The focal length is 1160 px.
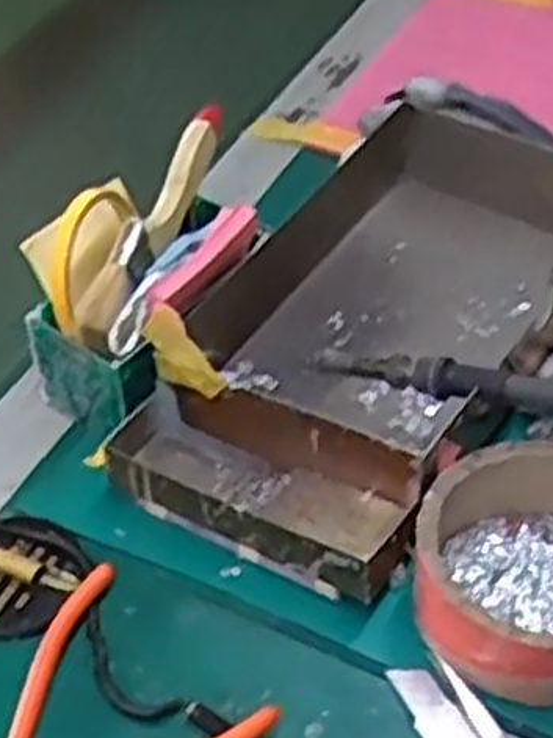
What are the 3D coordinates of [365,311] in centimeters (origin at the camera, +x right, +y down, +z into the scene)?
(5.4, -3.5, 70.5)

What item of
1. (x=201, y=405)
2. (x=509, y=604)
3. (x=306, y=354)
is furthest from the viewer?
(x=306, y=354)

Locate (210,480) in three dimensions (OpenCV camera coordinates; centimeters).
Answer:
(-3.6, 6.0, 62.6)

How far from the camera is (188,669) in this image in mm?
544

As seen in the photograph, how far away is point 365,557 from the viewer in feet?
1.766

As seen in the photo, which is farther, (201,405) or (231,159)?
(231,159)

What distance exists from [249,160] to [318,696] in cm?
41.7

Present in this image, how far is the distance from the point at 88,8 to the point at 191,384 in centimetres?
57.7

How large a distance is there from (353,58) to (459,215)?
206 millimetres

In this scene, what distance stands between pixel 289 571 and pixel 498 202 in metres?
0.324

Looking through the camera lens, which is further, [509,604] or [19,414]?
[19,414]

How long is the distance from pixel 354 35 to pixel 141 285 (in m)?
0.409

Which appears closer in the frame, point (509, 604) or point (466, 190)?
point (509, 604)

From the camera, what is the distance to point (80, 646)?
55.2 cm

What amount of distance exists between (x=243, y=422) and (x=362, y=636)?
12.8 centimetres

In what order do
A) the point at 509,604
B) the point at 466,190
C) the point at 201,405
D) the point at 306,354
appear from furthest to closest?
1. the point at 466,190
2. the point at 306,354
3. the point at 201,405
4. the point at 509,604

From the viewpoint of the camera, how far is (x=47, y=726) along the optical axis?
0.520 meters

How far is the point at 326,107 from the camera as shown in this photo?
0.883 metres

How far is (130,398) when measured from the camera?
618 millimetres

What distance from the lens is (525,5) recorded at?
3.241 feet

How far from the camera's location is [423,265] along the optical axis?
2.408 feet

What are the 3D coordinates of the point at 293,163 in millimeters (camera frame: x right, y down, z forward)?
(13, -146, 851)

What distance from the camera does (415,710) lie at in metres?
0.526
